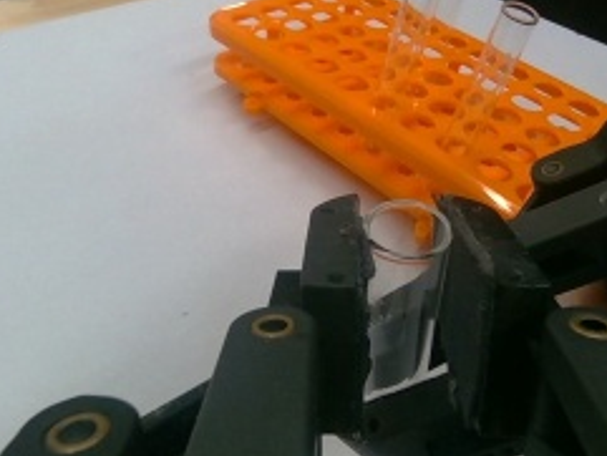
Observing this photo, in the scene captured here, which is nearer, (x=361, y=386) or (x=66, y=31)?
(x=361, y=386)

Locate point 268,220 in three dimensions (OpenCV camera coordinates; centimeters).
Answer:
(-1.7, -0.4, 28.0)

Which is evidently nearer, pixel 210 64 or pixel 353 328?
pixel 353 328

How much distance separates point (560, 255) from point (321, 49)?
0.221 meters

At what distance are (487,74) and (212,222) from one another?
146 mm

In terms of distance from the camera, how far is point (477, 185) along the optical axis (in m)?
0.232

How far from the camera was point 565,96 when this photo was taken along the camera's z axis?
29.3 centimetres

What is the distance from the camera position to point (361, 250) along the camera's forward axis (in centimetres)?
9.1

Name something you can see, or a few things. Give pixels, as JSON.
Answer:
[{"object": "clear glass test tube", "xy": [404, 298]}]

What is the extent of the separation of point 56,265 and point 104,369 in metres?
0.061

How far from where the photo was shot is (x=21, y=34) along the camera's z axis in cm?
39.7

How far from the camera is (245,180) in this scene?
0.301 meters

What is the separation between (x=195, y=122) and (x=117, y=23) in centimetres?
14.0

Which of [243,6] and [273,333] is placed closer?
[273,333]

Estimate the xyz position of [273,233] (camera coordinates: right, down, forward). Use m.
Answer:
(-0.014, 0.003, 0.273)

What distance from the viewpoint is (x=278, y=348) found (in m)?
0.070

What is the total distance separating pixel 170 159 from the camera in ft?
1.012

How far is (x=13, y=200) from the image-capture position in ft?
0.918
